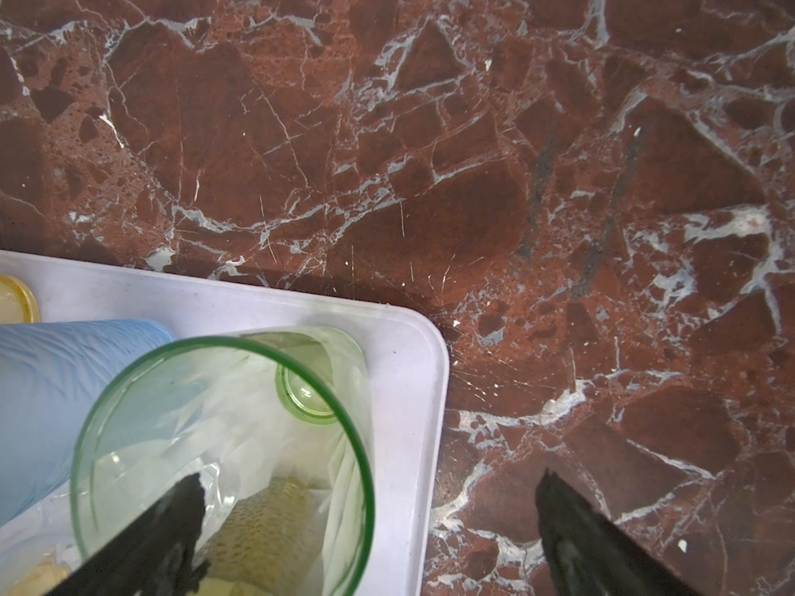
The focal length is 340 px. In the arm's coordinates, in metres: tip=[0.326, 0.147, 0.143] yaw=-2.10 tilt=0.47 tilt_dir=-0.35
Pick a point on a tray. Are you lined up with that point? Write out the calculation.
Tray: pixel (79, 290)
Where the gripper would land: (380, 381)
Error right in the picture ≈ -0.211 m
Error up in the picture ≈ 0.058 m
Picture right, in the arm's axes = (cos(yaw), sin(yaw)) = (cos(-2.10), sin(-2.10)) = (-0.505, -0.863)
Picture up, in the arm's axes = (-sin(yaw), cos(yaw)) = (0.863, -0.505)
Move = error right * picture right + error up * picture up = -0.211 * (-0.505, -0.863) + 0.058 * (0.863, -0.505) = (0.157, 0.153) m
New position = tip + move = (0.326, 0.147) + (0.157, 0.153) = (0.483, 0.300) m
Length of the move = sqrt(0.157^2 + 0.153^2) = 0.219 m
Lined up (within 0.02 m)? 0.219 >= 0.02, so no
